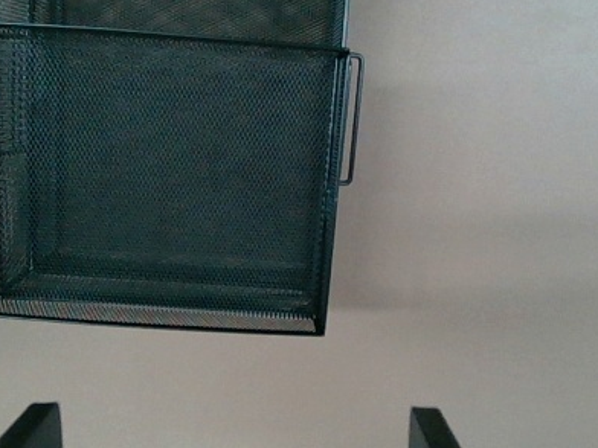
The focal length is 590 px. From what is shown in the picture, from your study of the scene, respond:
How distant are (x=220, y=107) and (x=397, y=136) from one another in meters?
0.164

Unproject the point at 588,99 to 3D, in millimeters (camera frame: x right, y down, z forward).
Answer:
(267, -115, 548)

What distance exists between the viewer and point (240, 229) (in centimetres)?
54.7

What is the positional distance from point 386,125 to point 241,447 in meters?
0.352

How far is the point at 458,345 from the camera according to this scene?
0.592m

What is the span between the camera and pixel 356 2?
518 millimetres

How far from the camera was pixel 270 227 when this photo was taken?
1.800ft

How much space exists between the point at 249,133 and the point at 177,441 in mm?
320

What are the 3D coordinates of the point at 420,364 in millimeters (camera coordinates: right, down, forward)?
(120, 140, 594)

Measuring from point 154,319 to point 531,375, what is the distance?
15.47 inches

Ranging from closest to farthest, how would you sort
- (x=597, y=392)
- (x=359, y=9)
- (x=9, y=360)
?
(x=359, y=9), (x=9, y=360), (x=597, y=392)

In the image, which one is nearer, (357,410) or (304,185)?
(304,185)

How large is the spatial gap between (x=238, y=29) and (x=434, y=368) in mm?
376

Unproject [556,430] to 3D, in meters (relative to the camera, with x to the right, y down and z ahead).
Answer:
(0.264, 0.212, 0.617)

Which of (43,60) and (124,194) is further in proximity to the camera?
(124,194)

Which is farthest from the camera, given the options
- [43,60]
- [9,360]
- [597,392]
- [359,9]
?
[597,392]

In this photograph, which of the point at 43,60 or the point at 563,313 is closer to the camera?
the point at 43,60

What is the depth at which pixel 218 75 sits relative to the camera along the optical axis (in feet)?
1.700

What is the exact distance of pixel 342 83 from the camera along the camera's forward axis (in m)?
0.391

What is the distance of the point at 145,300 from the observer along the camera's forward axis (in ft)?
1.433

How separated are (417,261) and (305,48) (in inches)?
10.40

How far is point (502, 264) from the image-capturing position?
57.6 cm

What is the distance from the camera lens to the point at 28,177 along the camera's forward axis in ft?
1.529
